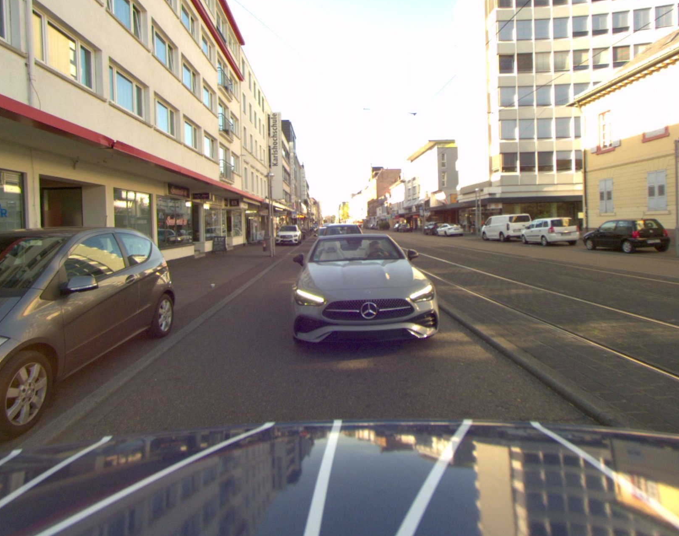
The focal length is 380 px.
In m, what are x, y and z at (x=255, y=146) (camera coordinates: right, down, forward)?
(-7.66, -11.17, 33.93)

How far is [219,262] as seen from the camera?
17798 millimetres

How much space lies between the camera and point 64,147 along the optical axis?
759 cm

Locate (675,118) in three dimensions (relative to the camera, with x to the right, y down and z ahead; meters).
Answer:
(15.93, -7.13, 17.61)

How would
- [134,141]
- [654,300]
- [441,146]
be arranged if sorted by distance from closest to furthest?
[654,300]
[134,141]
[441,146]

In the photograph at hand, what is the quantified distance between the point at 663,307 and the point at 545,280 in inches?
124

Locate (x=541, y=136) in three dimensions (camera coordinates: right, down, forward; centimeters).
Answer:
(1958, -1285, 3615)

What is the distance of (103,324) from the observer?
406cm

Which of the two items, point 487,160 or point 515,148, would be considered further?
point 487,160

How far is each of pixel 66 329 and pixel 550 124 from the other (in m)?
42.2

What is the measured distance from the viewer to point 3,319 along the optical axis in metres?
3.01

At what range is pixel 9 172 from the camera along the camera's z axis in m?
7.65

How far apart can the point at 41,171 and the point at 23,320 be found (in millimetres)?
7390

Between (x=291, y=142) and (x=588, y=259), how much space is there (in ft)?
194

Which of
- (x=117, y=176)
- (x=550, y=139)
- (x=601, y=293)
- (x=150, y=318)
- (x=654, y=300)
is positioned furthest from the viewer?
(x=550, y=139)

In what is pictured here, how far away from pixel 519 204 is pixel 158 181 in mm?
33943

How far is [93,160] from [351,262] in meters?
6.89

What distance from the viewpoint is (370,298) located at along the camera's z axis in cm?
454

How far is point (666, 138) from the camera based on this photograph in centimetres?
1820

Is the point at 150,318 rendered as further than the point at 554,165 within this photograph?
No

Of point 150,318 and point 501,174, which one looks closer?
point 150,318

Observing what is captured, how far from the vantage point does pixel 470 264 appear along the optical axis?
44.6 feet

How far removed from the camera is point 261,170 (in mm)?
36947
